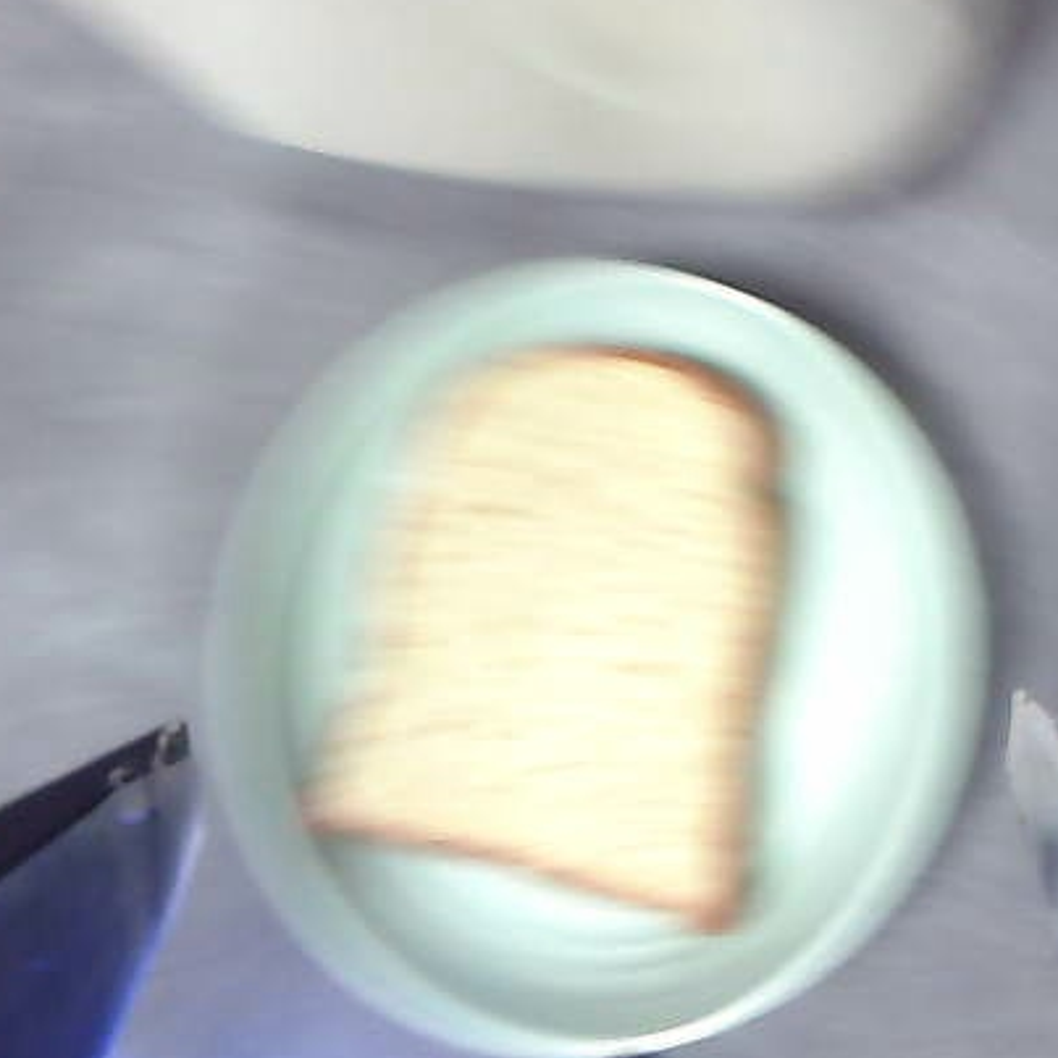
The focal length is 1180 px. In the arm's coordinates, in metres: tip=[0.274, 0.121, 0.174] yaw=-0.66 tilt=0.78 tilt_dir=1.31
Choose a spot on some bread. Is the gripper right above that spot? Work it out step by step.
Bread: pixel (571, 626)
Where the gripper would land: (859, 854)
Offset right in the image ≈ -0.065 m
Offset up in the image ≈ 0.055 m
Image right, in the arm's axes = (cos(yaw), sin(yaw)) = (cos(-0.66), sin(-0.66)) = (0.790, -0.613)
Image up, in the arm's axes = (-sin(yaw), cos(yaw)) = (0.613, 0.790)
Move = offset right × image right + offset up × image up = -0.065 × (0.790, -0.613) + 0.055 × (0.613, 0.790) = (-0.018, 0.083) m
Target = tip + move = (0.274, 0.121) + (-0.018, 0.083) = (0.256, 0.204) m
Distance to move = √((-0.018)² + 0.083²) = 0.085 m
Lined up (within 0.02 m)? 0.085 ≥ 0.02, so no
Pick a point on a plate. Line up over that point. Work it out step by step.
Plate: pixel (912, 584)
Where the gripper would land: (859, 854)
Offset right in the image ≈ 0.020 m
Offset up in the image ≈ 0.060 m
Image right, in the arm's axes = (cos(yaw), sin(yaw)) = (cos(-0.66), sin(-0.66)) = (0.790, -0.613)
Image up, in the arm's axes = (-sin(yaw), cos(yaw)) = (0.613, 0.790)
Move = offset right × image right + offset up × image up = 0.020 × (0.790, -0.613) + 0.060 × (0.613, 0.790) = (0.053, 0.035) m
Target = tip + move = (0.274, 0.121) + (0.053, 0.035) = (0.327, 0.156) m
Distance to move = √(0.053² + 0.035²) = 0.064 m
Lined up before moving (within 0.02 m)? 0.064 ≥ 0.02, so no
